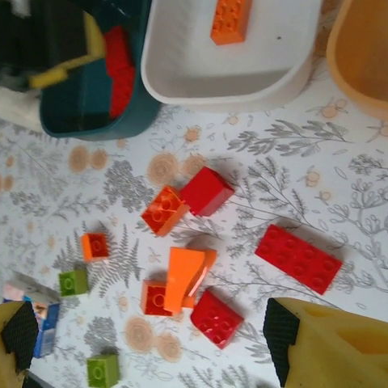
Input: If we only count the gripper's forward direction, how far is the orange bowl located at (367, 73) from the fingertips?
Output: approximately 21.2 cm
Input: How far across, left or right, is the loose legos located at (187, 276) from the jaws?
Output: right by 3.9 cm
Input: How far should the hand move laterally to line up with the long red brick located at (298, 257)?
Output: right by 12.8 cm
